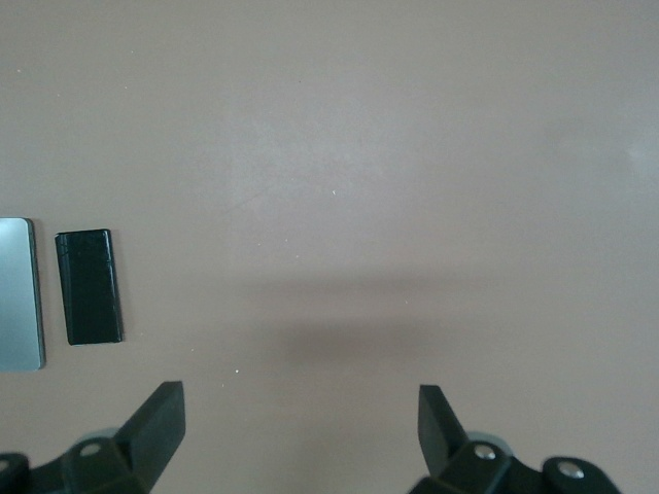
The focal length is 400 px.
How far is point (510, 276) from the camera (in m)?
0.552
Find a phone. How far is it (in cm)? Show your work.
Location: (85, 259)
Endpoints: (82, 231), (96, 342)
Apparent span = sqrt((96 - 82)^2 + (342 - 231)^2) = 112 px
Physical span: about 15.4 cm
Distance from the camera = focal length * physical span / apparent span = 400 * 15.4 / 112 = 55.0 cm
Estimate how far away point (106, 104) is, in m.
0.523
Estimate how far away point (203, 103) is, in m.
0.524
